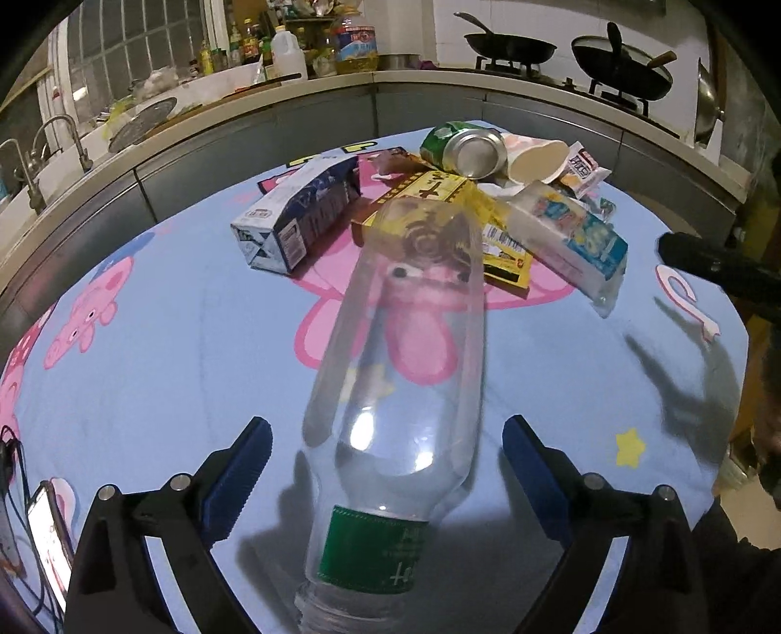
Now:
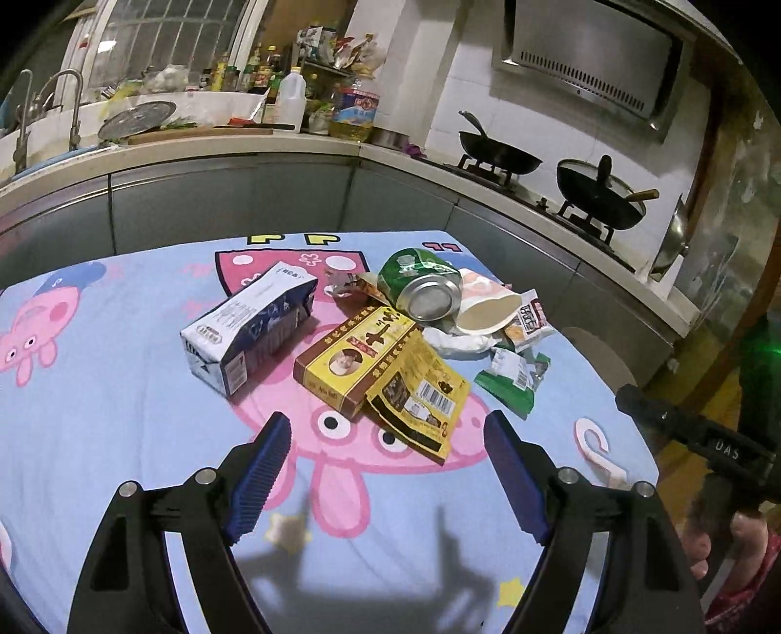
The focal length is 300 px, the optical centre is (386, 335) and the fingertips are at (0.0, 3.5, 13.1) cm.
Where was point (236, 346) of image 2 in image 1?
[287, 215]
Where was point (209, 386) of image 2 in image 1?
[269, 272]
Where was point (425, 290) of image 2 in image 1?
[467, 144]
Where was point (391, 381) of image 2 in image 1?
[453, 220]
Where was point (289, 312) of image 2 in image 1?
[335, 184]
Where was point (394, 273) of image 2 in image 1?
[434, 142]
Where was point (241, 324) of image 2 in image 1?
[289, 197]
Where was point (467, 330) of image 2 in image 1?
[523, 182]
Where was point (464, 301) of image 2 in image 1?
[511, 153]
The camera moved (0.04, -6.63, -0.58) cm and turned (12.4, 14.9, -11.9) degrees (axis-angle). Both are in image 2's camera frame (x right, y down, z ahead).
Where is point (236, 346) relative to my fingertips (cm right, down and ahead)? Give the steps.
In image 1: (287, 215)
Lens distortion: too large to triangulate
Depth ≈ 18.1 cm
Right of the camera ≈ -9.9 cm
Down from the camera ≈ 0.7 cm
From the fingertips = (right, down, depth) − fingertips = (-9.9, 0.7, 18.1) − (0.0, 3.5, 13.1) = (-9.9, -2.8, 5.0) cm
Is that point where the fingertips would close? no
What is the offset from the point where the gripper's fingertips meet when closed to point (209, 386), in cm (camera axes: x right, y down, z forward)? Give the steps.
In image 1: (269, 272)
Lens distortion: too large to triangulate
Depth ≈ 19.9 cm
Right of the camera ≈ -13.5 cm
Down from the camera ≈ 3.9 cm
From the fingertips = (right, down, depth) − fingertips = (-13.5, 3.9, 19.9) − (0.0, 3.5, 13.1) = (-13.5, 0.4, 6.8) cm
Is that point where the fingertips would close? no
